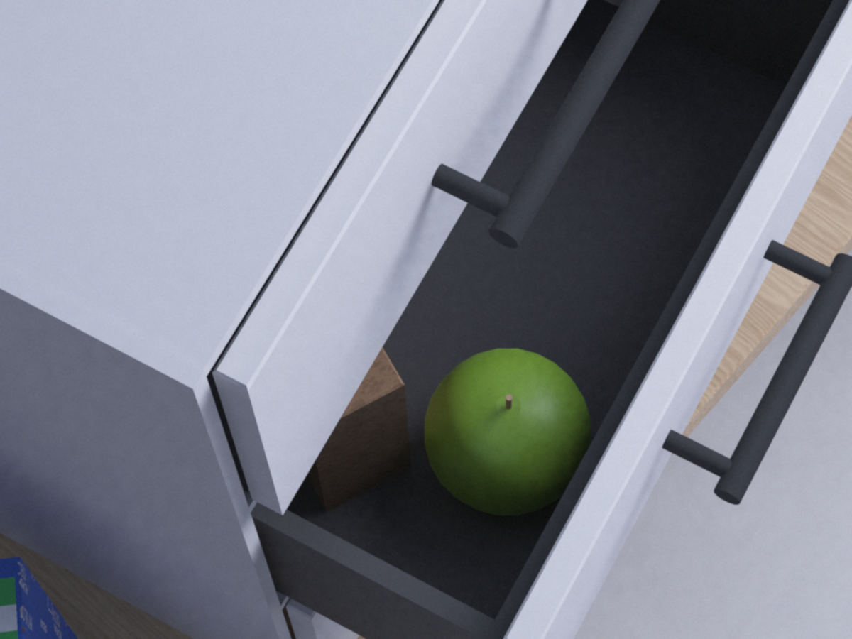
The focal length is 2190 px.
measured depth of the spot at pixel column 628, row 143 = 94 cm
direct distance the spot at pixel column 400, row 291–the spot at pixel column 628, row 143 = 22 cm
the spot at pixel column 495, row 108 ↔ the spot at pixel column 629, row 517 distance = 18 cm
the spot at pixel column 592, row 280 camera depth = 92 cm
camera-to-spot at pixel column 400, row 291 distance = 75 cm
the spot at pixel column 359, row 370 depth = 75 cm
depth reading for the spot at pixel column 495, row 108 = 76 cm
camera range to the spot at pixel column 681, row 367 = 77 cm
